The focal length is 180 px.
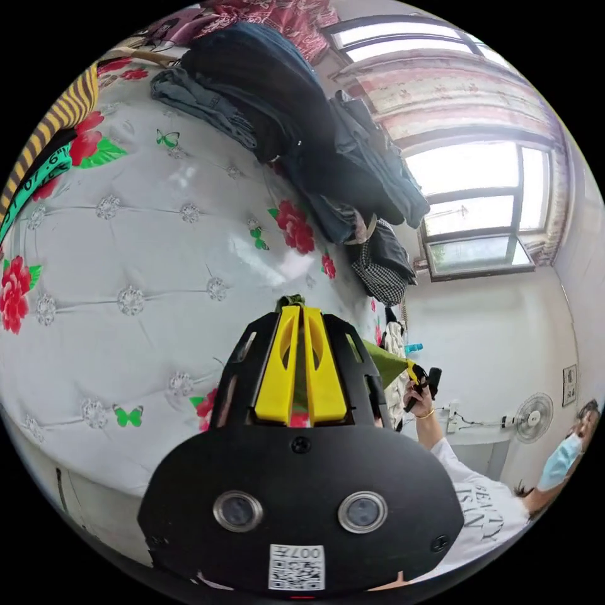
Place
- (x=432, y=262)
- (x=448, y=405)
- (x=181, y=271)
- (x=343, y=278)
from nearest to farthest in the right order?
(x=181, y=271) → (x=343, y=278) → (x=448, y=405) → (x=432, y=262)

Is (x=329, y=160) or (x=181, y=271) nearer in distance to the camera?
(x=181, y=271)

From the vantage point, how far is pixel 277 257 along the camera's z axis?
0.39 m

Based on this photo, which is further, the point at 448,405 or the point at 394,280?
the point at 448,405

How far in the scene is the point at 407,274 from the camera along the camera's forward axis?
0.68 meters

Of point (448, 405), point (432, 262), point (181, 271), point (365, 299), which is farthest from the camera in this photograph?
point (432, 262)

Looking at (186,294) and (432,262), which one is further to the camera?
(432,262)

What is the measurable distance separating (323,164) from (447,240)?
2.59 meters

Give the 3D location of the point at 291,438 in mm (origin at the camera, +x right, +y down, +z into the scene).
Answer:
(-5, 42, 48)

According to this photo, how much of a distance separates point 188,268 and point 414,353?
252.6 centimetres

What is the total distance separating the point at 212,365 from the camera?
0.800 feet

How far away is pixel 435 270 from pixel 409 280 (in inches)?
67.58

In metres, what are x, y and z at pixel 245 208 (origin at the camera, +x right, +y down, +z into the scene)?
(-0.124, -0.206, 0.321)

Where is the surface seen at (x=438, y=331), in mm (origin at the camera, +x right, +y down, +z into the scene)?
(1757, 312, 1948)

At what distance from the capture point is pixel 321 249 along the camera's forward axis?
0.56 metres

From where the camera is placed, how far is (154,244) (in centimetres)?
18.4

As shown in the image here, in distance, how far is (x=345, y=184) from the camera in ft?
1.24

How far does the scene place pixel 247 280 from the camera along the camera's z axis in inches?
12.46

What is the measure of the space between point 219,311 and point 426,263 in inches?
101.76

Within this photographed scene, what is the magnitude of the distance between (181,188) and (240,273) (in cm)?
18.5

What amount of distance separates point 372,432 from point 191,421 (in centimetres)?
26.9

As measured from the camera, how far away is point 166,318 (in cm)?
19.6

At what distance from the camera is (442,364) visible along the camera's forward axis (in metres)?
1.76
